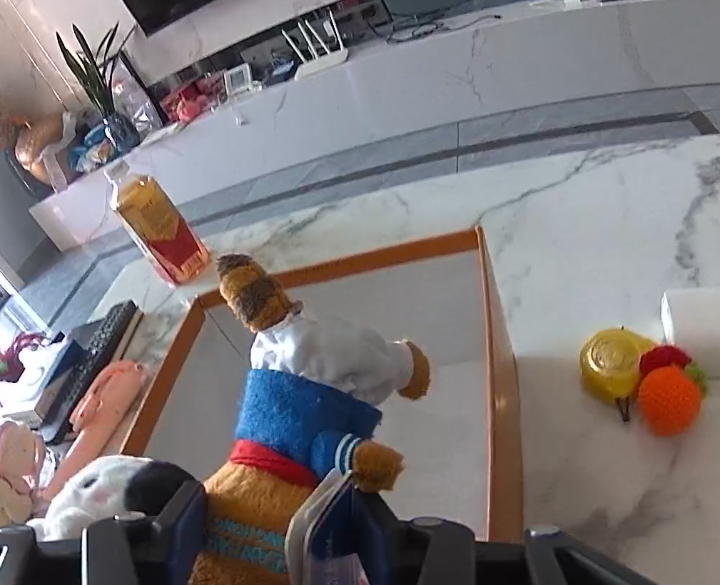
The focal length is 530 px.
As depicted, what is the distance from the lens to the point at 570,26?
1.435 metres

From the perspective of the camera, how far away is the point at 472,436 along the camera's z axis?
1.130 ft

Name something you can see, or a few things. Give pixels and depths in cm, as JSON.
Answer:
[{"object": "brown plush animal", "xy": [290, 445], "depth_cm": 12.8}]

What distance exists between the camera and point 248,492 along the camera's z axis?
11.9 cm

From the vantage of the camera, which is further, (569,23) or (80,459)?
(569,23)

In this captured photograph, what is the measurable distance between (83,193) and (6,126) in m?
0.545

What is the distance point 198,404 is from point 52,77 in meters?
2.392

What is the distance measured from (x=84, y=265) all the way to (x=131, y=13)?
3.751 feet

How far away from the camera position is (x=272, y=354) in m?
0.142

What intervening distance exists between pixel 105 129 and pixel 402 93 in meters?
1.227

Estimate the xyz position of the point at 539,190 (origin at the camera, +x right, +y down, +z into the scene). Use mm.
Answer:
(191, -112, 540)

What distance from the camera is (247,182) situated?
2.040 meters

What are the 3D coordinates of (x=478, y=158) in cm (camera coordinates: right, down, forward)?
(35.3, -39.9, 151.7)

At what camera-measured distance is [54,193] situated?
2.254m

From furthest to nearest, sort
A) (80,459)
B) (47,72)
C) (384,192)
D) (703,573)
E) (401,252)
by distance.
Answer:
(47,72), (384,192), (80,459), (401,252), (703,573)

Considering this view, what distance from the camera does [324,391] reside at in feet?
0.440

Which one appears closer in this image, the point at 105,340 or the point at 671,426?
the point at 671,426

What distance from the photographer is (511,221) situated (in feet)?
1.697
